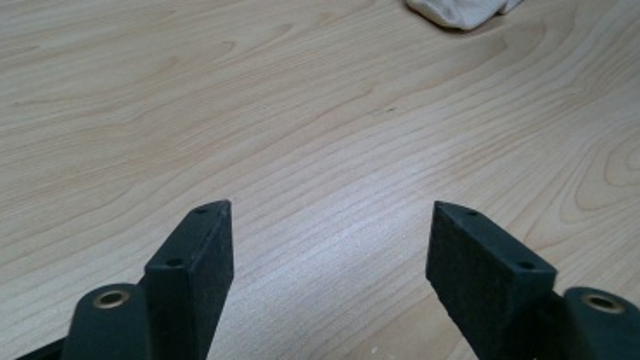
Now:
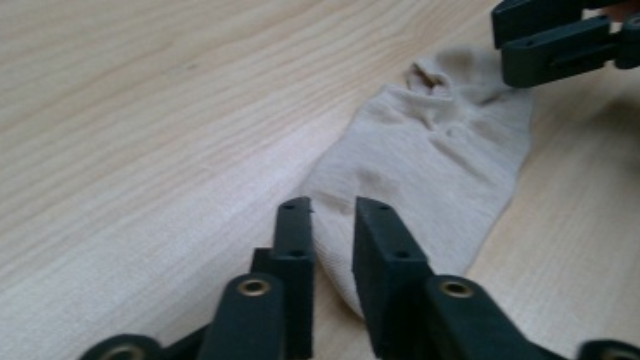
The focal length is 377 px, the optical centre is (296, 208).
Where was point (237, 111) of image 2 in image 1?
[434, 147]
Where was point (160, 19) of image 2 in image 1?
[359, 72]
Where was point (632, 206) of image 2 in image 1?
out of view
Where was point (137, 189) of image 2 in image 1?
[363, 202]
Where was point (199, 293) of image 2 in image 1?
[424, 290]
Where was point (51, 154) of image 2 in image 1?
[295, 171]
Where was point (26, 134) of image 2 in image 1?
[275, 154]
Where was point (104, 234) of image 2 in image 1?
[343, 235]
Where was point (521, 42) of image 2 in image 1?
moved
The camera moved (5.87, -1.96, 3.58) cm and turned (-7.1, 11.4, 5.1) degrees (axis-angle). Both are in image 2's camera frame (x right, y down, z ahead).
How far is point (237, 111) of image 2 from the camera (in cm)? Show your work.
In image 1: (434, 147)
Lens distortion: small
With the camera's turn undone = (434, 147) rotated by (7.1, -11.4, -5.1) degrees = (349, 93)
Parallax in x = 349 - 237 = 112 px
Pixels from centre = 349 - 296 = 53 px
Depth = (focal length × move right - pixels from centre × move ahead) / parallax = (377 × 5.87 - 53 × 3.58) / 112 = (2212.99 - 189.74) / 112 = 2023.25 / 112 = 18.1 cm
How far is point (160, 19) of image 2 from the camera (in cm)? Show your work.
In image 1: (359, 72)
Lens distortion: small
With the camera's turn undone = (359, 72) rotated by (7.1, -11.4, -5.1) degrees = (270, 16)
Parallax in x = 270 - 160 = 110 px
Pixels from centre = 270 - 296 = -26 px
Depth = (focal length × move right - pixels from centre × move ahead) / parallax = (377 × 5.87 - (-26) × 3.58) / 110 = (2212.99 - (-93.08)) / 110 = 2306.07 / 110 = 21.0 cm
